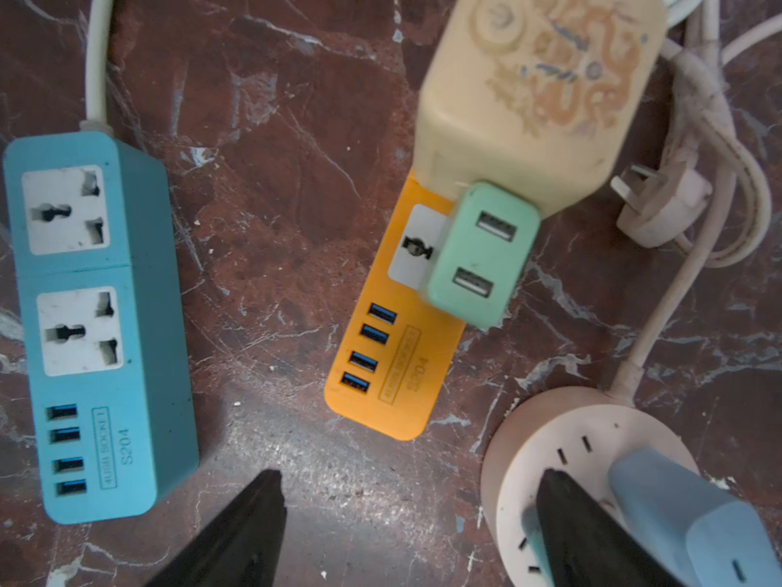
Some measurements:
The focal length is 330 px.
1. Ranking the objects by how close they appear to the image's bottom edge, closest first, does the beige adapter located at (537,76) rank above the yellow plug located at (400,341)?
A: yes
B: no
B
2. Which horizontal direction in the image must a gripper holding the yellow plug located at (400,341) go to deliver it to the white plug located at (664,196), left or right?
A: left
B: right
B
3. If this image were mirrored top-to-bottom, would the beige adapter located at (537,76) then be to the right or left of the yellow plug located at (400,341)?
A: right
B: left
A
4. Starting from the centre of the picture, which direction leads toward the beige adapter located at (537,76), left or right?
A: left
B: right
B
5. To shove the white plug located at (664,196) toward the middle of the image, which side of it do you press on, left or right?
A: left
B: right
B
